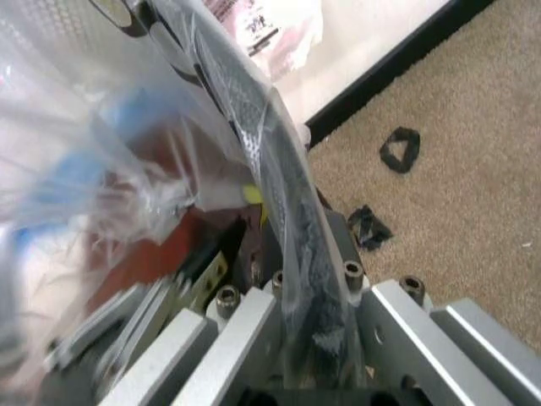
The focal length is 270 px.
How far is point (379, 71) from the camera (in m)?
0.497
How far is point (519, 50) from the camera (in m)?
0.422
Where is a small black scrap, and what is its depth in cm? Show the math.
Location: (401, 134)
Edge pixels: (386, 140), (416, 157)
Apparent size = √((416 − 386)² + (157 − 140)²) = 34 px
Real size ≈ 5.5 cm
Distance = focal length × real size / apparent size = 270 × 5.5 / 34 = 43.7 cm
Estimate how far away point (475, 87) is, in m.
0.436
